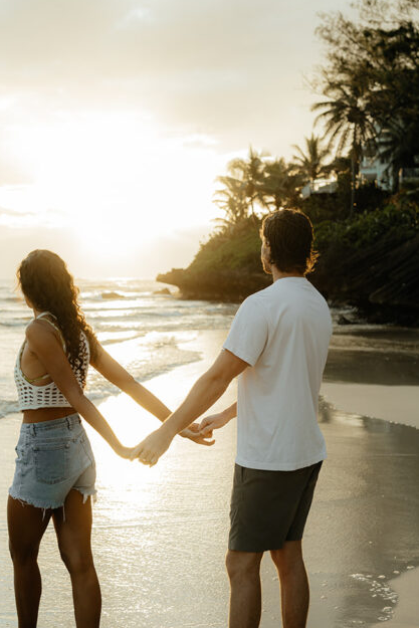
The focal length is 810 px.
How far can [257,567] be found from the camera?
305 cm

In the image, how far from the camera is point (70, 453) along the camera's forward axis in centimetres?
324

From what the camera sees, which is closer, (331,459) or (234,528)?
(234,528)

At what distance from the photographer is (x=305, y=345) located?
2994 mm

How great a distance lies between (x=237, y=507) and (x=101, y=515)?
9.72 feet

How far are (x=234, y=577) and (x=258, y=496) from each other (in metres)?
0.32

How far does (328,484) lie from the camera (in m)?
6.54

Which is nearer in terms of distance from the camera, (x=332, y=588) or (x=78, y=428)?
(x=78, y=428)

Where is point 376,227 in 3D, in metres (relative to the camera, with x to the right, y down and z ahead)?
(8.11, -4.23, 40.05)

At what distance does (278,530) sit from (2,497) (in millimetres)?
3791

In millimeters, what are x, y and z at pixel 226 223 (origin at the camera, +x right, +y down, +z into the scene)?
(1390, -7439, 66778)

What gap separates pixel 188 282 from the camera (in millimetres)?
60464

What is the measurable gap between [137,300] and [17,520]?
51682 millimetres

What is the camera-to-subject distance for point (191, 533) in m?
5.38

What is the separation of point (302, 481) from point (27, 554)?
3.82 feet

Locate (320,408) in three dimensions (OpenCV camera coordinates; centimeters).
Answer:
(134, 114, 1005)

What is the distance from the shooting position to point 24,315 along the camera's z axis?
3713 centimetres

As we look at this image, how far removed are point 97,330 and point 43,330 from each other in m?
25.5

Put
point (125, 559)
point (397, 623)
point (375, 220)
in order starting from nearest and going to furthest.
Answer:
1. point (397, 623)
2. point (125, 559)
3. point (375, 220)

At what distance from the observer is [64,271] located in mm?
3296

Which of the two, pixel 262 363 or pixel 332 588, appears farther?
pixel 332 588

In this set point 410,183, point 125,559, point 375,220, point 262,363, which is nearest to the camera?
point 262,363

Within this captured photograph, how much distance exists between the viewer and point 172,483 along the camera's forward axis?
6.64 metres
